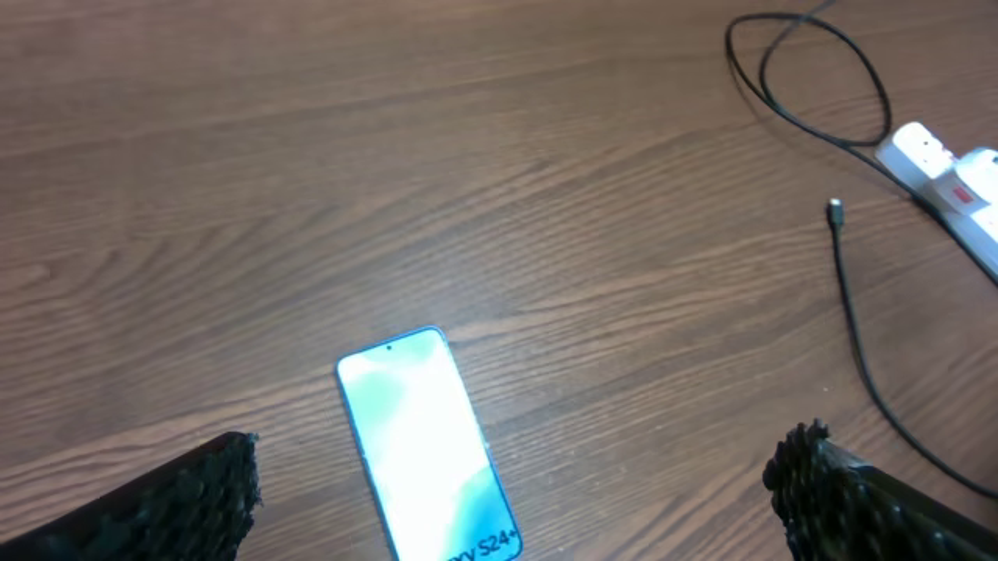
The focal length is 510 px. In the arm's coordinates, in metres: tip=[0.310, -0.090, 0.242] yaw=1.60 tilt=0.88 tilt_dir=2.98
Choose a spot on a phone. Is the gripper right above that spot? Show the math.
Phone: at (424, 444)
Where the gripper would land: (410, 486)
Error right in the picture: about 0.007 m
Error up in the picture: about 0.026 m
Picture right, in the arm's axes = (cos(yaw), sin(yaw)) = (cos(1.60), sin(1.60)) = (-0.029, 1.000)
Picture up, in the arm's axes = (-sin(yaw), cos(yaw)) = (-1.000, -0.029)
Move = error right * picture right + error up * picture up = 0.007 * (-0.029, 1.000) + 0.026 * (-1.000, -0.029) = (-0.026, 0.006) m
Target = tip + move = (0.310, -0.090) + (-0.026, 0.006) = (0.284, -0.084) m
Distance to move = sqrt((-0.026)^2 + 0.006^2) = 0.027 m
Lined up (within 0.02 m)? 0.027 >= 0.02, so no
